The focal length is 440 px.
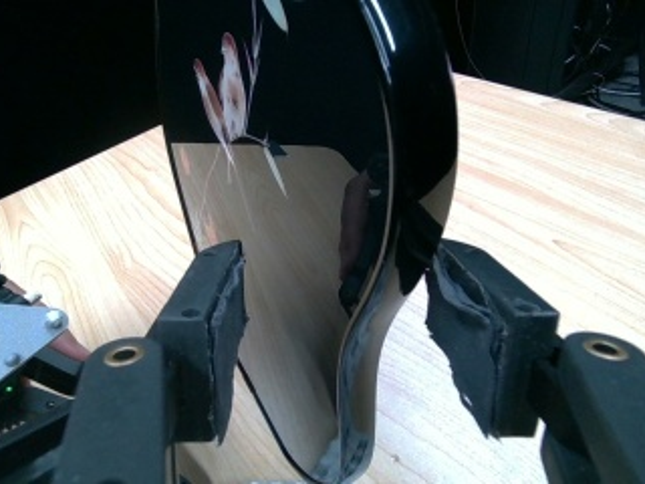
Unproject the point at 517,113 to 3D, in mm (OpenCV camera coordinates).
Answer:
(186, -123, 429)

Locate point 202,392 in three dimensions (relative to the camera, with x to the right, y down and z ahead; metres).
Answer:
(-0.020, 0.025, 0.073)

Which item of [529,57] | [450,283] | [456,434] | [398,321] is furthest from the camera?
[529,57]

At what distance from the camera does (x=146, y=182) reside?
42.7 cm

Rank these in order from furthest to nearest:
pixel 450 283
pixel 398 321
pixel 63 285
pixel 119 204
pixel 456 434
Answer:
pixel 119 204
pixel 63 285
pixel 398 321
pixel 456 434
pixel 450 283

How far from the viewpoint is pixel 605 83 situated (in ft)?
5.615

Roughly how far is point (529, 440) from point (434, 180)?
0.190 m

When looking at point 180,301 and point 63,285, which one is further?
point 63,285

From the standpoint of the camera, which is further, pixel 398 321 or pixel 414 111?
pixel 398 321

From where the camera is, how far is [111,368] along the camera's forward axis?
6.2 cm

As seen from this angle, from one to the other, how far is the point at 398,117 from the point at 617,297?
25.9cm

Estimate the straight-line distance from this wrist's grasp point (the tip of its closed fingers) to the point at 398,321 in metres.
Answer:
0.168

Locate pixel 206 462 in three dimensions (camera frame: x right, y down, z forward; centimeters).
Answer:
(-5.9, 11.3, 22.0)

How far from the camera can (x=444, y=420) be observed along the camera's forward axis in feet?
0.731

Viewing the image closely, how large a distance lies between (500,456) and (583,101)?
5.897 ft

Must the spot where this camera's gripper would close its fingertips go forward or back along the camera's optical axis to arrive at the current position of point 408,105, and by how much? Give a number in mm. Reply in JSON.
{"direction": "back", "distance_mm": 46}

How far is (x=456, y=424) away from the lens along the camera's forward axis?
22.0 centimetres

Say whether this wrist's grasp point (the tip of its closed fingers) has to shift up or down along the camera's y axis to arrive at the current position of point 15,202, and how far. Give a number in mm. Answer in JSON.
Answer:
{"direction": "up", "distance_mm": 47}

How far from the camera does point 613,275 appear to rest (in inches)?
10.86

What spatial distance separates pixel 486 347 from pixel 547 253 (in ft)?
0.815

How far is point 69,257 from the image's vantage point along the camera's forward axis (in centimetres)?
35.7

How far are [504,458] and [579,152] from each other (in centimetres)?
27.3

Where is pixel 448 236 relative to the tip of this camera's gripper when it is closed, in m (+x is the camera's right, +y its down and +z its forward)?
(0.086, -0.010, 0.206)

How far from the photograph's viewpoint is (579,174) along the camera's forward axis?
0.351 metres

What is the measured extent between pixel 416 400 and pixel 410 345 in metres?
0.034

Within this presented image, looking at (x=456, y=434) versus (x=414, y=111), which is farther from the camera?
(x=456, y=434)

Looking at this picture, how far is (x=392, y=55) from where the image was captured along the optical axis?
6.4cm
